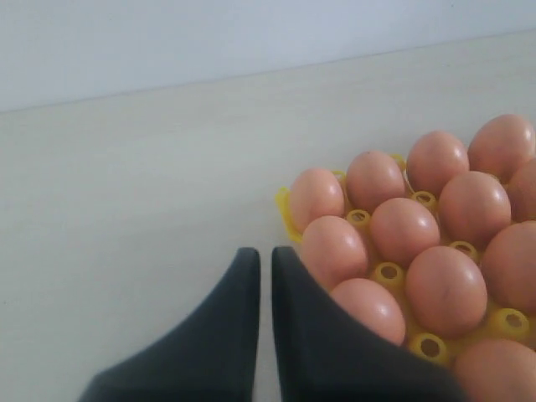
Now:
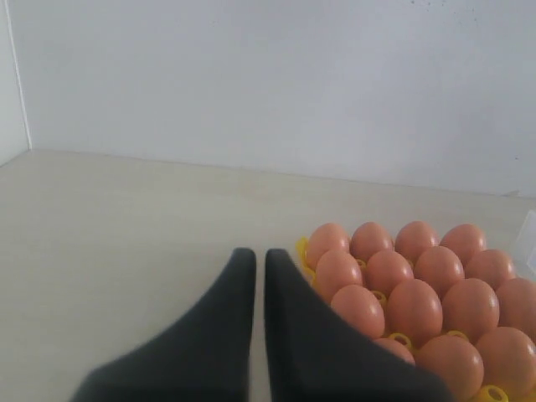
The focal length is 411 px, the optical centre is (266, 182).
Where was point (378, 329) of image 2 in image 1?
[397, 334]
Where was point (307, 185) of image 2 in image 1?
[288, 88]
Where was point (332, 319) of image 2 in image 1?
on the gripper
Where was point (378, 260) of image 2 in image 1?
[385, 216]
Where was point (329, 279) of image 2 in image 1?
[322, 263]
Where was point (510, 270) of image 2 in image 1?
out of view
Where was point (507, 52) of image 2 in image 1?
out of view
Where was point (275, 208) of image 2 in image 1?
[252, 135]
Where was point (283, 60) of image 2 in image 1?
out of view
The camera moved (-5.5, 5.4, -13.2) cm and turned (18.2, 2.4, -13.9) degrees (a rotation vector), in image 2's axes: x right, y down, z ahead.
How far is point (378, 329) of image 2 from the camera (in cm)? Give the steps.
Match in image 1: (397, 334)
Lens distortion: small
Corrected for the turn = (397, 334) rotated by (-18.2, -2.4, 13.9) degrees = (338, 538)
Shift in y = 538 - 329 = 209 px
Pixels from centre = 538 - 182 = 356 px
Depth = (focal length * move down - pixels from centre * move ahead) / shift = (411 * 5.4 - 356 * (-13.2)) / 209 = (2219.4 - (-4699.2)) / 209 = 6918.6 / 209 = 33.1 cm
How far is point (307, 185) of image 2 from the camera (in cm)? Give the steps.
Match in image 1: (288, 88)
Lens distortion: small
Corrected for the turn = (288, 88) rotated by (-18.2, -2.4, 13.9) degrees = (276, 225)
Shift in y = 225 - 185 = 40 px
Pixels from centre = 225 - 182 = 43 px
Depth = (focal length * move down - pixels from centre * move ahead) / shift = (411 * 5.4 - 43 * (-13.2)) / 40 = (2219.4 - (-567.6)) / 40 = 2787 / 40 = 69.7 cm
